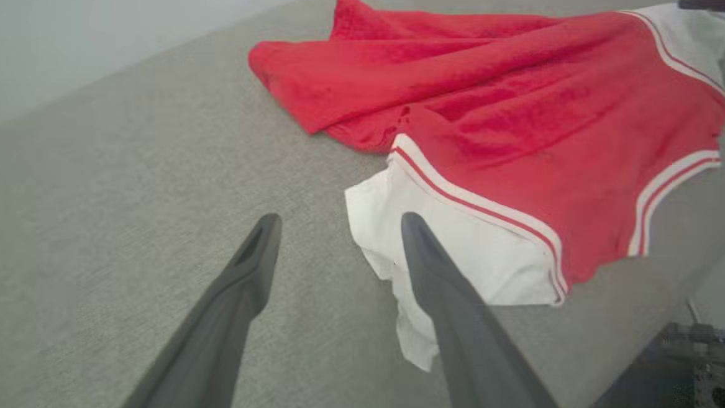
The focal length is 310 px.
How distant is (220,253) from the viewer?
0.205 meters

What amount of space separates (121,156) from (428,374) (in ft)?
0.981

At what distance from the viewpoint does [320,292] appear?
196 millimetres

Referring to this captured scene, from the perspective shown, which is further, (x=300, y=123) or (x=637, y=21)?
(x=637, y=21)

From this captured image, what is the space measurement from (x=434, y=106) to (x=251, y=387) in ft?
0.756

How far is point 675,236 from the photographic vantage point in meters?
0.221

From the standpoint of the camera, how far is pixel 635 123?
24.7cm

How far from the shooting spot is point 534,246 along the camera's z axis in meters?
0.188

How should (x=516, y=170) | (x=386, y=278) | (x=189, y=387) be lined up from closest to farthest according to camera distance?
(x=189, y=387) < (x=386, y=278) < (x=516, y=170)

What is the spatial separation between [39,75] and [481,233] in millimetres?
662

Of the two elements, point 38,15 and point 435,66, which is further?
point 38,15

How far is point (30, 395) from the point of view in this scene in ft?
0.532

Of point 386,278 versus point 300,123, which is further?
point 300,123

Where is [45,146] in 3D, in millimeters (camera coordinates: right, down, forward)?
(-311, -57, 270)

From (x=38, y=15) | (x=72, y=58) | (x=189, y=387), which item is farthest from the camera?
(x=72, y=58)

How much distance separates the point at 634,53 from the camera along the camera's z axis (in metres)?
0.281

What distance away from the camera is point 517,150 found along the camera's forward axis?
0.235m

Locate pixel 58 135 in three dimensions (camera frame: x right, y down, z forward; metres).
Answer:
(-0.305, -0.069, 0.278)

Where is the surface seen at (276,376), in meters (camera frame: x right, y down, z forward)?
(-0.051, 0.102, 0.176)

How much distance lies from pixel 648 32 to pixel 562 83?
136 mm

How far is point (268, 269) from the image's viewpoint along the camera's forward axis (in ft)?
0.288

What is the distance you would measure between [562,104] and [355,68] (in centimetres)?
17.6

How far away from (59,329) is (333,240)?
0.188 meters
